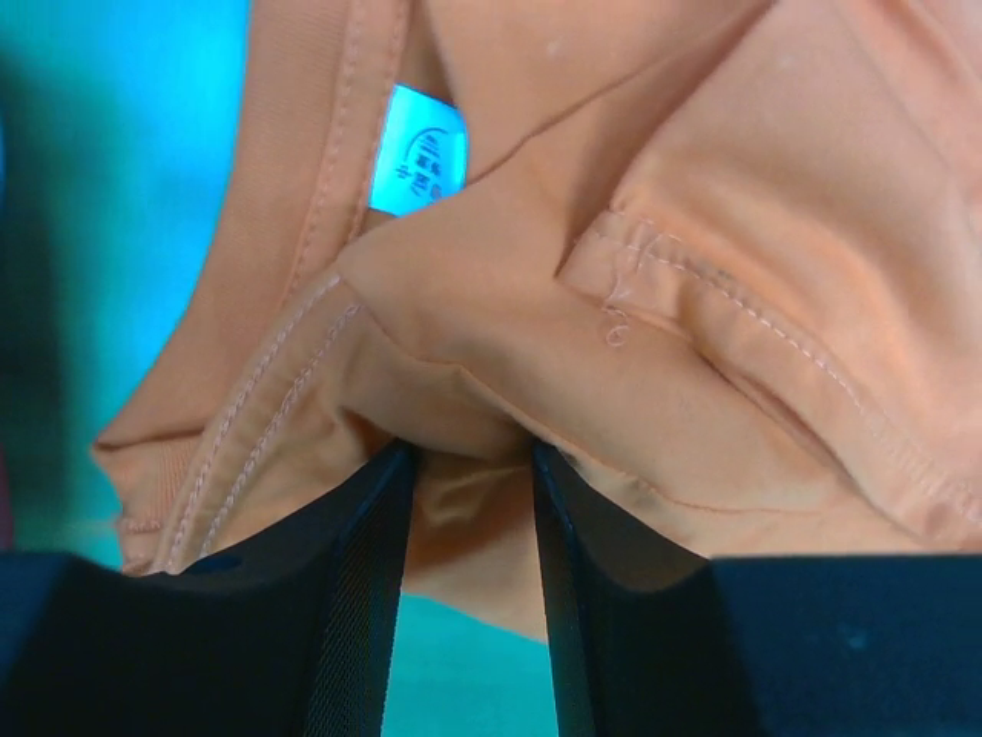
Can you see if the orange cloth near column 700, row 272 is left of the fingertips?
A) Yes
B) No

B)

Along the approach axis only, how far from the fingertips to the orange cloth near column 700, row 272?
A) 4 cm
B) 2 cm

B)

